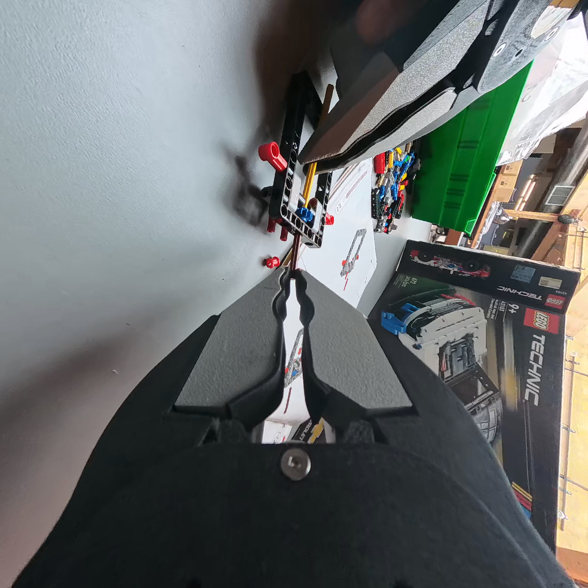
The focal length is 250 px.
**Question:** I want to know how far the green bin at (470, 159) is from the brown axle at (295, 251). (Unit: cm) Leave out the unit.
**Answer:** 35.5

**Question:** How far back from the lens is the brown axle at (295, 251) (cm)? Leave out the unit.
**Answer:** 15.3

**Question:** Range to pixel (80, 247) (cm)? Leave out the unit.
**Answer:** 9.1

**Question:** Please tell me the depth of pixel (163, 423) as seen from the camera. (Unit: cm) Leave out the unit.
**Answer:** 6.0

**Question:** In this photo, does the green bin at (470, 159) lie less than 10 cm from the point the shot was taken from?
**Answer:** No

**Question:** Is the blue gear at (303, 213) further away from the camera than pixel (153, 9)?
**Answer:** Yes

